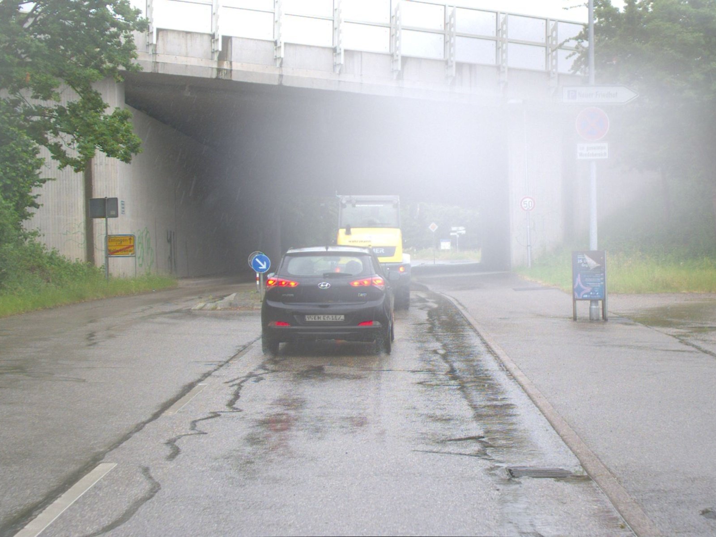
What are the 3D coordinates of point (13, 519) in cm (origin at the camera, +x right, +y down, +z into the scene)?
(-182, 132, 812)

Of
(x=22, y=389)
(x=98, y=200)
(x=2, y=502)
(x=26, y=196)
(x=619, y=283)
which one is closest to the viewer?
(x=2, y=502)

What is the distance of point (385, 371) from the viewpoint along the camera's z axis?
17855 millimetres

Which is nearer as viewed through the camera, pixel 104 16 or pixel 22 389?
pixel 22 389

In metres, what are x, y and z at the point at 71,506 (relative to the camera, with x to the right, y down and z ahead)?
(-1.62, 1.34, 8.71)

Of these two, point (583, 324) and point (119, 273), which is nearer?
point (583, 324)

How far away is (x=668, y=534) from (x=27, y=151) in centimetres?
3099

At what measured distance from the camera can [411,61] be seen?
5842 cm

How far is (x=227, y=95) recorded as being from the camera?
188ft

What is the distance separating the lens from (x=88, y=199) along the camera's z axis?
53.1m

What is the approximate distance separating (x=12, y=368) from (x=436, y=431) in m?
7.15

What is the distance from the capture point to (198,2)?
54576mm

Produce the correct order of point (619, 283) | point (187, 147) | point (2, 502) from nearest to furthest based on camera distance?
point (2, 502) → point (619, 283) → point (187, 147)

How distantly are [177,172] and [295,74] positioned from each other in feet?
28.8

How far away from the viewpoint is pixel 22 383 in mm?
16024

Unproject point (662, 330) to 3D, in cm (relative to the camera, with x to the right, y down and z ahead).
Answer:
(496, 100, 2498)

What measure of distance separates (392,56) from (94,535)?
2019 inches

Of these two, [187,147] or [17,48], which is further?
[187,147]

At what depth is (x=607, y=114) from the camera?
27.4 meters

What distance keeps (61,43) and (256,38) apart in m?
14.7

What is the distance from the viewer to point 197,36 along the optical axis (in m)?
54.3

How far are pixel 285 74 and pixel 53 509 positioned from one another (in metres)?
48.2

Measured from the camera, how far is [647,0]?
56.2 metres
